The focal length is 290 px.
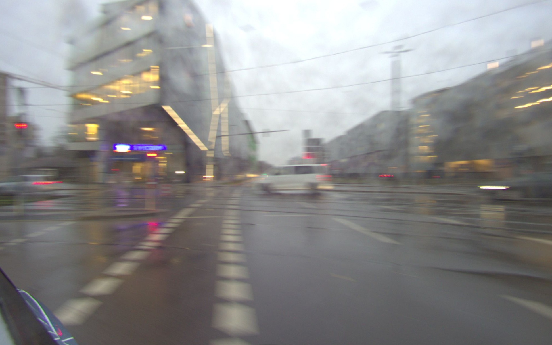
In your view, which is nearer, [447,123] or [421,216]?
[421,216]

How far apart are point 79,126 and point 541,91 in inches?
2980

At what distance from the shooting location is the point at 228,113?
70169mm

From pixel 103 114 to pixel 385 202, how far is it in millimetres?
34378

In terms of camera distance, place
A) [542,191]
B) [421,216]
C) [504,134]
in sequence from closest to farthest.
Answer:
[421,216], [542,191], [504,134]

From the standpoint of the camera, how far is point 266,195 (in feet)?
63.2

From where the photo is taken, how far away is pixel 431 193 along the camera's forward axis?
1858 cm

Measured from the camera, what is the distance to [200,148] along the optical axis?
42386mm

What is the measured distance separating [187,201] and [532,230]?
43.0 ft

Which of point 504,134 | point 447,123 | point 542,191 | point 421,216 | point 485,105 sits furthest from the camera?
point 447,123

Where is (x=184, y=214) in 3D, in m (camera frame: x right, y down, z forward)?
(-2.98, 1.44, 9.80)

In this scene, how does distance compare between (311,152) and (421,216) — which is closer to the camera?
(421,216)

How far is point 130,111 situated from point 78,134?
13.9 m

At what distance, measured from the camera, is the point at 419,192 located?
741 inches

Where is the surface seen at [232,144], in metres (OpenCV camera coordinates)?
(-5.36, -3.59, 39.49)

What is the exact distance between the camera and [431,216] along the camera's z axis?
30.2ft

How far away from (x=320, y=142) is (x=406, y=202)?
749 inches

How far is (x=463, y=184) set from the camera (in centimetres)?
3216

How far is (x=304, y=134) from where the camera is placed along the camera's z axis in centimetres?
3197

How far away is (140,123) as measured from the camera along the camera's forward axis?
130 feet

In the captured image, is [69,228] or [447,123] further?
[447,123]

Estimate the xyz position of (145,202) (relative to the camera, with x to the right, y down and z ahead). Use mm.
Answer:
(-6490, 1535, 14679)

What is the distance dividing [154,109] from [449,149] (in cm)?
7671
